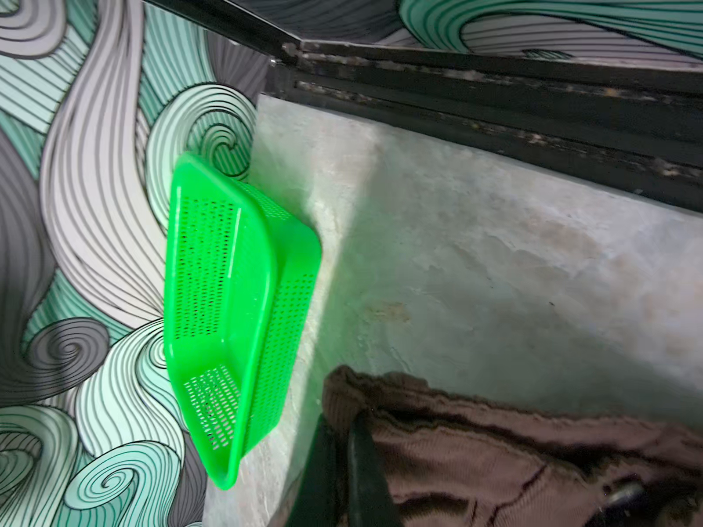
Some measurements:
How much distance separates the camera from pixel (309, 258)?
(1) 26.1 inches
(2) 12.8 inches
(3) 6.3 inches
2
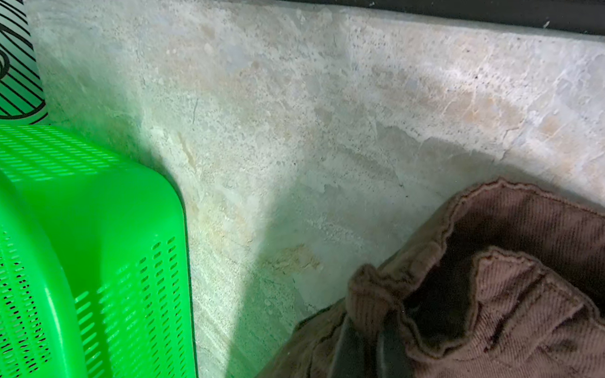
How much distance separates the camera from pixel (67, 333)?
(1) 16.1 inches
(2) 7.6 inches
2
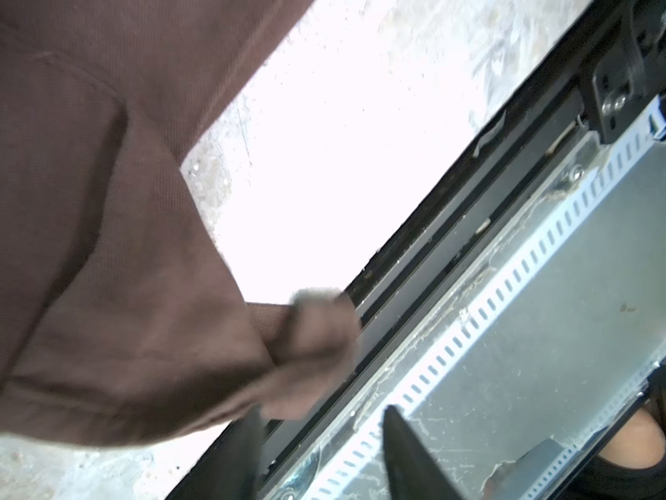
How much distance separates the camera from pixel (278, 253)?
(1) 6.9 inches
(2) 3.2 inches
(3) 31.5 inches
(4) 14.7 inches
1
